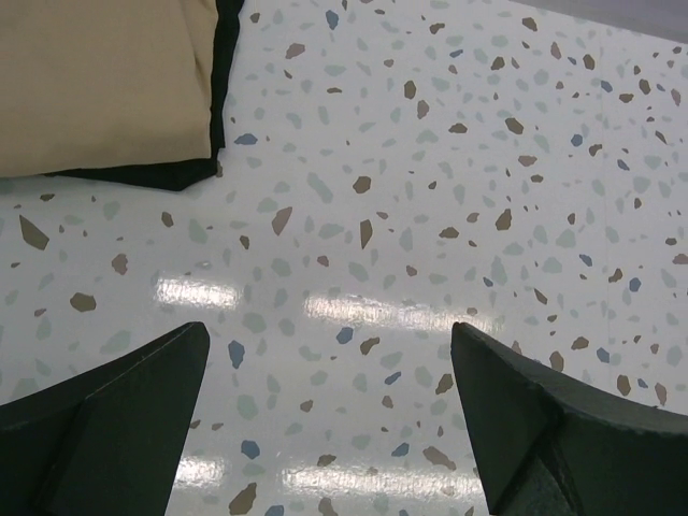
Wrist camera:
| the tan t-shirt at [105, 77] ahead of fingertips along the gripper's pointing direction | 216 mm |
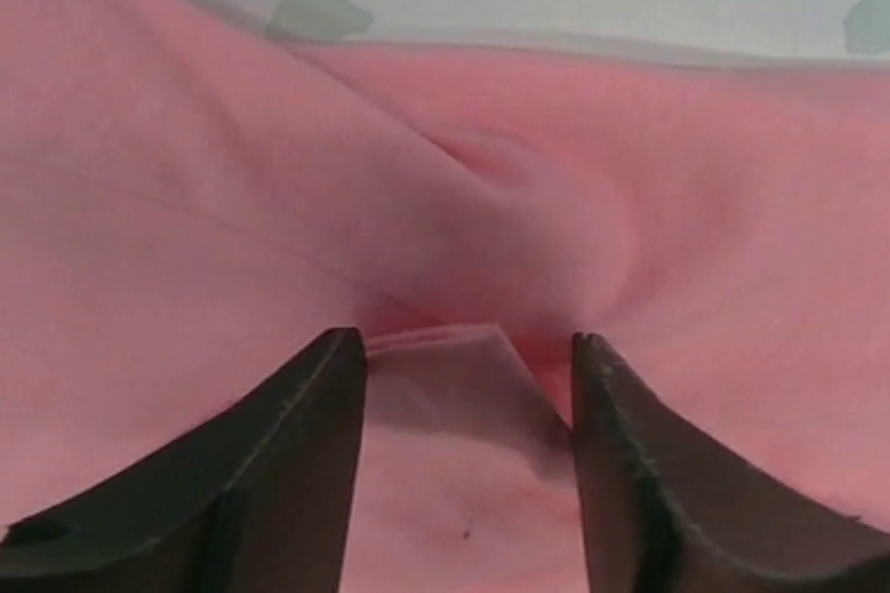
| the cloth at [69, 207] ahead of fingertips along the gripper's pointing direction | 11 mm |
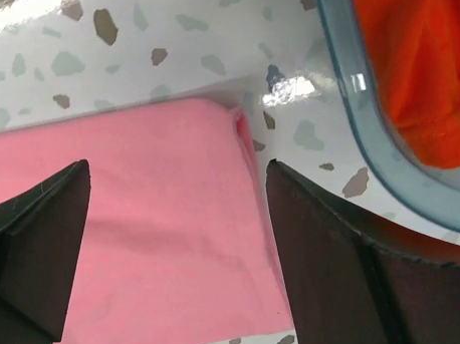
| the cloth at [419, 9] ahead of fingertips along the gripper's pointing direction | 51 mm |
